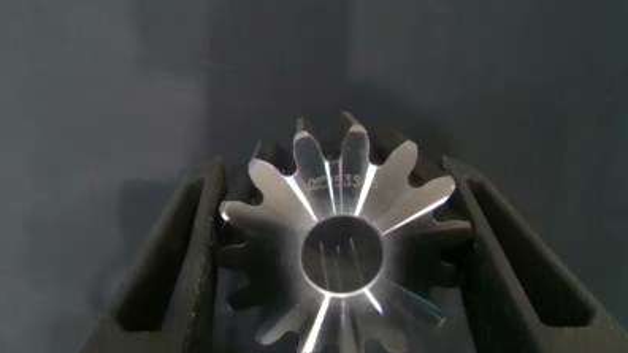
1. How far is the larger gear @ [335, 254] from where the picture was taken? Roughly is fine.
4 in
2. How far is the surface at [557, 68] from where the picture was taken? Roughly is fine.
7 in
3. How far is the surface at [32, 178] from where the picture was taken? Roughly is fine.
6 in
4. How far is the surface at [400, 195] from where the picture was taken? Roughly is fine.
4 in
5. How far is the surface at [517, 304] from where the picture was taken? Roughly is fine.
3 in
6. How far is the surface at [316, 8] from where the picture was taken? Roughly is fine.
6 in
